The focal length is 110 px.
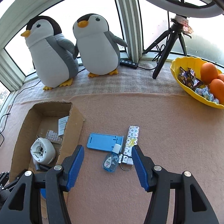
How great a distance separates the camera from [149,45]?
1.073 ft

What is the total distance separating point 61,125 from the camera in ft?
0.756

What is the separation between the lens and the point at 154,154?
7.48 inches

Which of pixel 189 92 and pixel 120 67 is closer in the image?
pixel 189 92

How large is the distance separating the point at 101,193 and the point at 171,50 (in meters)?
0.524

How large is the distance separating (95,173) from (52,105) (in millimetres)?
196

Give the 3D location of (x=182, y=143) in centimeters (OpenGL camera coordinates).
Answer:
(15.5, -6.5, -18.7)

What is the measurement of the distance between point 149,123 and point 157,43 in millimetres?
251

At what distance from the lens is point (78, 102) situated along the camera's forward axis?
29.9 cm

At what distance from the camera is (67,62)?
1.014 ft

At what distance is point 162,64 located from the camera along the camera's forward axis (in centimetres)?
26.3

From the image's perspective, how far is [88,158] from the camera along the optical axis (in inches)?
8.23

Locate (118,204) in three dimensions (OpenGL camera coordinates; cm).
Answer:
(1.5, -17.7, -14.7)

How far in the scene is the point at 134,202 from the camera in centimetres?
14.5

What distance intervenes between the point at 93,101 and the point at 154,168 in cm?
24.5

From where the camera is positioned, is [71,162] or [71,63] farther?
[71,63]

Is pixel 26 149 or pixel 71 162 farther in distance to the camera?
pixel 26 149

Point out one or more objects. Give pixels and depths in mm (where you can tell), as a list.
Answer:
- small clear blue bottle [110,161]
- patterned white tube [131,139]: 205 mm
- desk [167,137]: 202 mm
- blue phone stand [103,142]: 219 mm
- cardboard box [72,131]: 203 mm
